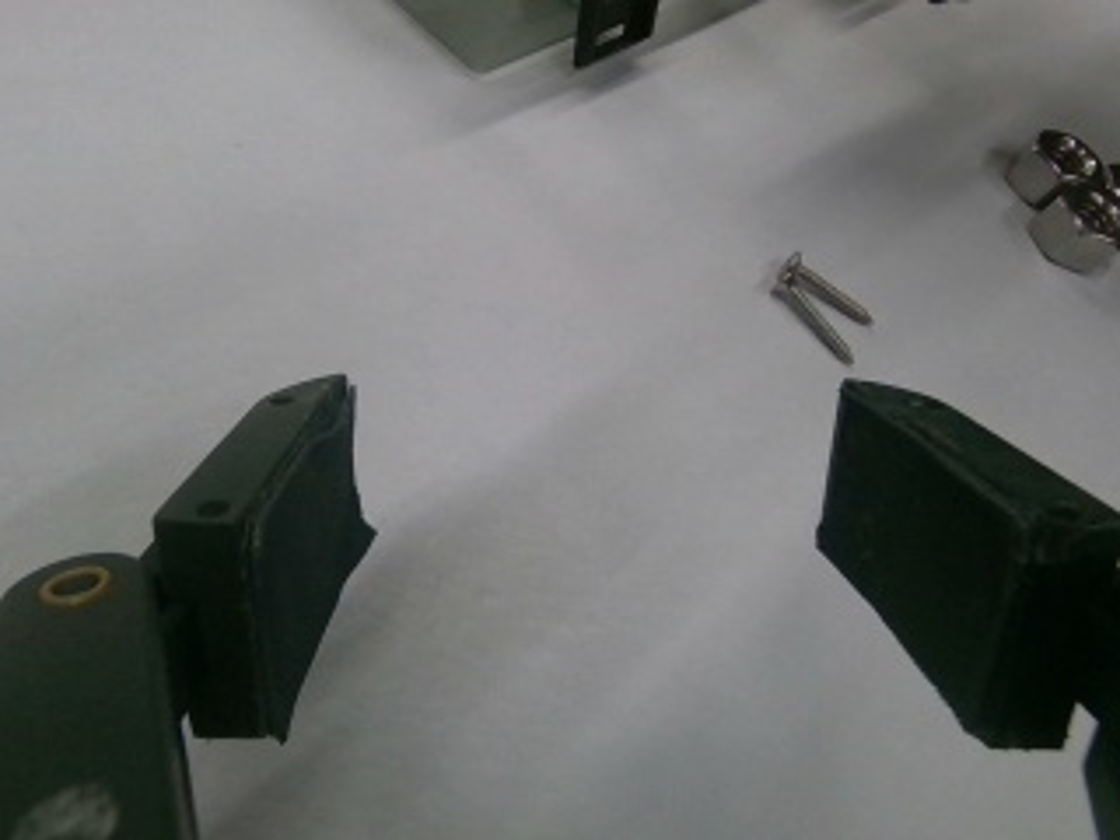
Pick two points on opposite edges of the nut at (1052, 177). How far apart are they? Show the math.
Real size ≈ 2.2 cm
Edge pixels: (1028, 202), (1085, 145)
Apparent size = sqrt((1085 - 1028)^2 + (202 - 145)^2) = 81 px
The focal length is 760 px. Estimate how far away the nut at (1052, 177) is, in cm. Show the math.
Depth = focal length * real size / apparent size = 760 * 2.2 / 81 = 20.6 cm
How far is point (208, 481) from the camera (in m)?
0.073
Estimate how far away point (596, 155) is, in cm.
18.4
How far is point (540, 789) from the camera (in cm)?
11.5
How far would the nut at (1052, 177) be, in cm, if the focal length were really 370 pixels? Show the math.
Depth = focal length * real size / apparent size = 370 * 2.2 / 81 = 10.0 cm
